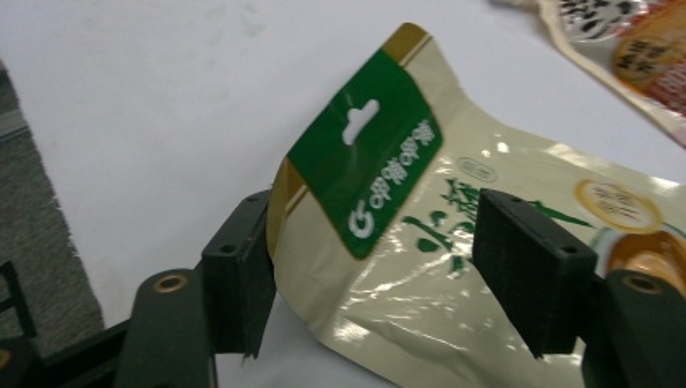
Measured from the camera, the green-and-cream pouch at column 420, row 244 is 5 inches away.
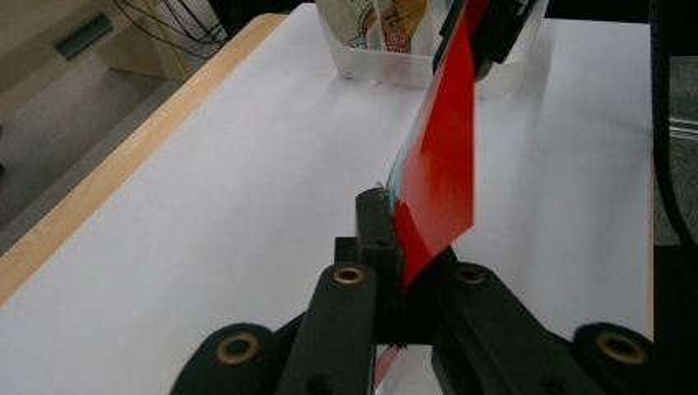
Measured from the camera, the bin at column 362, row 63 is 17 inches away.
